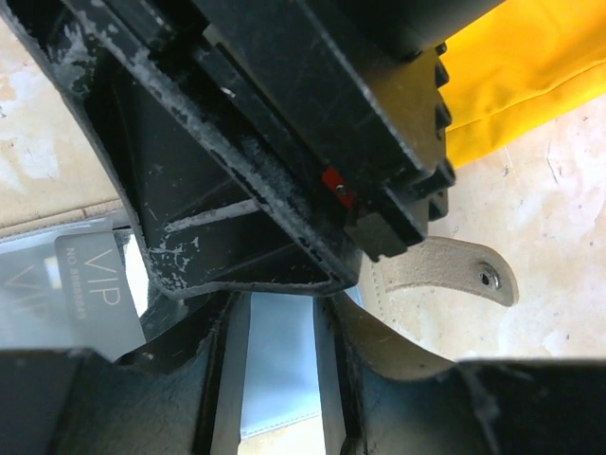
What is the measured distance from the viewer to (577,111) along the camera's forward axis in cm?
17.9

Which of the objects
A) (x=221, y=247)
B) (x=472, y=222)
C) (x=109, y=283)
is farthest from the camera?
(x=472, y=222)

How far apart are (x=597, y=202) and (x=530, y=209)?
0.033 metres

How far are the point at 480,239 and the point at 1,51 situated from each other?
0.194 m

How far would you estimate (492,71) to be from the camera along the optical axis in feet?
0.509

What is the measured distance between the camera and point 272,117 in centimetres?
6.3

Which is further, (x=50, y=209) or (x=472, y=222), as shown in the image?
(x=472, y=222)

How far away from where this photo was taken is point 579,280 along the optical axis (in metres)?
0.187

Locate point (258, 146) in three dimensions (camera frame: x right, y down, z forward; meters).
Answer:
(-0.008, -0.013, 0.067)

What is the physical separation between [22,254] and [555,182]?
0.210m

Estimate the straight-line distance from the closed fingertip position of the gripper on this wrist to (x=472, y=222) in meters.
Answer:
0.085

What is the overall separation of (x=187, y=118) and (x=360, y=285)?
12.1cm

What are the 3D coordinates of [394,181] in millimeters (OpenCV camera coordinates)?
(12, -6, 57)

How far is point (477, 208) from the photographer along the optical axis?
174mm

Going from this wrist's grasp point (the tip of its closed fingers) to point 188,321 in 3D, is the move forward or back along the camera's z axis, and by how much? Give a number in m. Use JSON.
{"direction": "back", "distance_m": 0.055}

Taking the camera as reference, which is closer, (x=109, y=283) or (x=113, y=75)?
(x=113, y=75)

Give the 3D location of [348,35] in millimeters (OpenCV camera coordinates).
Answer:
(6, -24, 51)

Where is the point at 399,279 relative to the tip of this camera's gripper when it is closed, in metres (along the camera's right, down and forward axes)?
(0.047, 0.002, 0.020)

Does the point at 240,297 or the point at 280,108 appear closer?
the point at 280,108

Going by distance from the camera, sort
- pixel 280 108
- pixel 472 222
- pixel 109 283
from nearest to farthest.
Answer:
pixel 280 108 → pixel 109 283 → pixel 472 222

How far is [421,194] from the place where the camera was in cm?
6.4

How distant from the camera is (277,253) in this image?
88 mm

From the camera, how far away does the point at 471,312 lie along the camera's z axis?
178 millimetres

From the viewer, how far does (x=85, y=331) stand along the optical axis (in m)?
0.137

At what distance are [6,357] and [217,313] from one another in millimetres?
68

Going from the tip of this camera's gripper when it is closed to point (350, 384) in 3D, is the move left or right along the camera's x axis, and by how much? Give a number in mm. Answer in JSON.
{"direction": "right", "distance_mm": 16}

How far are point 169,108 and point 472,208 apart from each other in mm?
146
